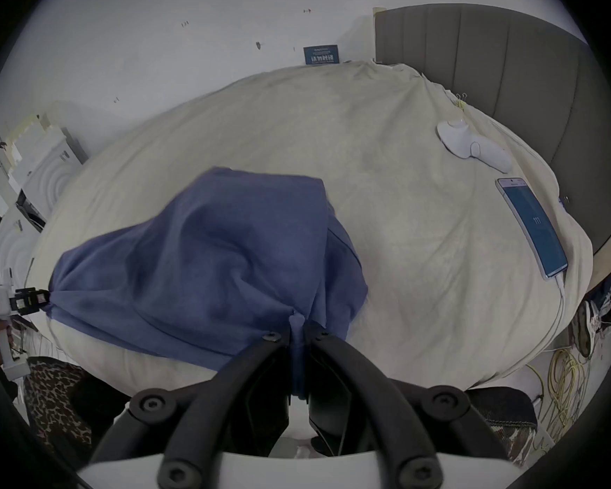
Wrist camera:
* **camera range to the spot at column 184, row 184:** 10 inches
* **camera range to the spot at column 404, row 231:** 7 inches
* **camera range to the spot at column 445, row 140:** 9 inches
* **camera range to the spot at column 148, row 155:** 14 inches
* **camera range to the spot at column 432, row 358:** 5 inches
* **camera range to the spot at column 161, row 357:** 5 inches
